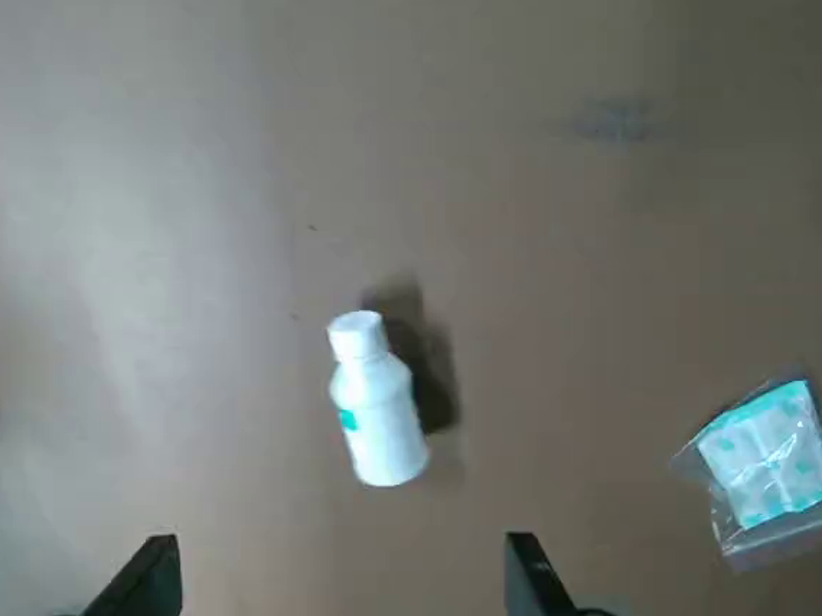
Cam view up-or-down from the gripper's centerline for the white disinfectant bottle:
up
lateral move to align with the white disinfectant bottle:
right: 0.4cm
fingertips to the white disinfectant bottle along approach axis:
16.5cm
